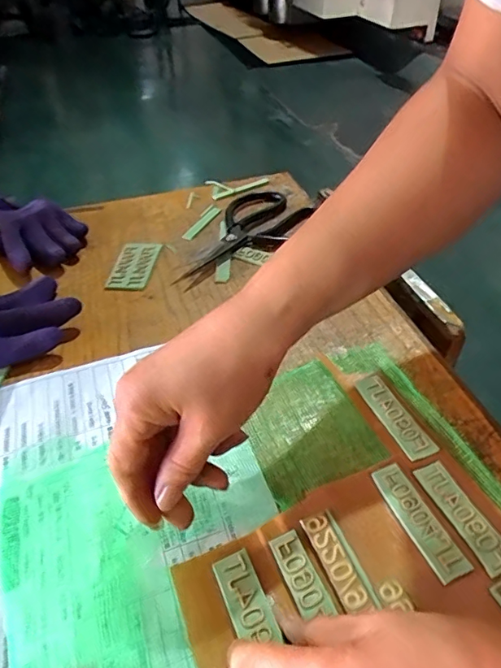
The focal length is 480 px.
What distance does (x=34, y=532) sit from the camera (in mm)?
292

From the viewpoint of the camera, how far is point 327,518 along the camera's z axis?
28.6 centimetres

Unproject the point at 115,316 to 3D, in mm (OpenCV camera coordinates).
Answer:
(-123, -16, 437)

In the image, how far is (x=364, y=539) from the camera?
28.0cm

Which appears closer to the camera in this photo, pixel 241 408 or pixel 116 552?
pixel 241 408

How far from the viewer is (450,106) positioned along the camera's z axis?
0.286 m

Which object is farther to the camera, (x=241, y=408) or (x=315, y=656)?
(x=241, y=408)

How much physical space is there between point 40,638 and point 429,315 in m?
0.398

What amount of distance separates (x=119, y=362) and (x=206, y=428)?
7.22 inches

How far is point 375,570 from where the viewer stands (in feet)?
0.875

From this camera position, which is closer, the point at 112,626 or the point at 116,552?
the point at 112,626

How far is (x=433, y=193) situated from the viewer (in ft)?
0.911

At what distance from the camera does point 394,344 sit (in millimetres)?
398

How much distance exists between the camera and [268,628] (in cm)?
24.6

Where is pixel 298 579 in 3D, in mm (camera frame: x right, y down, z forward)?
(27, 136, 265)

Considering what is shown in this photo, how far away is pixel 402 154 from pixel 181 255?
0.272m

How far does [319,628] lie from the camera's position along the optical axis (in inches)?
8.87

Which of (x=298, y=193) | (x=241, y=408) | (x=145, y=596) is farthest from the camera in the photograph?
(x=298, y=193)

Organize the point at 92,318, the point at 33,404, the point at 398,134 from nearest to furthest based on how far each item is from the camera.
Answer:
the point at 398,134 → the point at 33,404 → the point at 92,318

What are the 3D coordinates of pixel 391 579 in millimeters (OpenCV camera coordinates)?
(77, 134, 263)

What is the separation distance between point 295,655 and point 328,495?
114mm

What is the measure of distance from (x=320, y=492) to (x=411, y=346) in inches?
6.25
